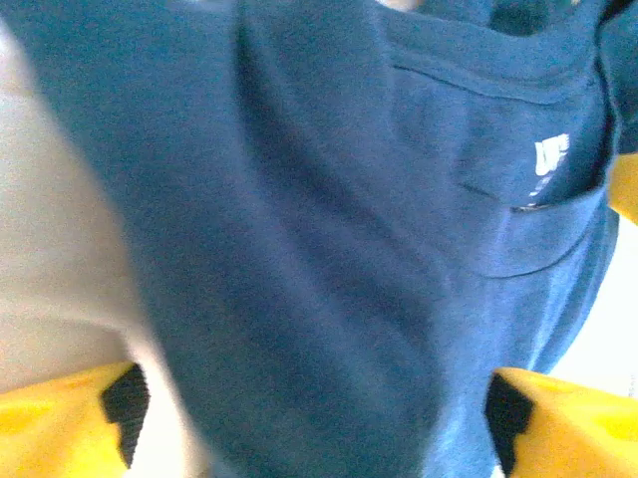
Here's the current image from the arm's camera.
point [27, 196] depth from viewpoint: 7.9 cm
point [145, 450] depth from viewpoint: 10.2 cm
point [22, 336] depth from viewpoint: 8.1 cm
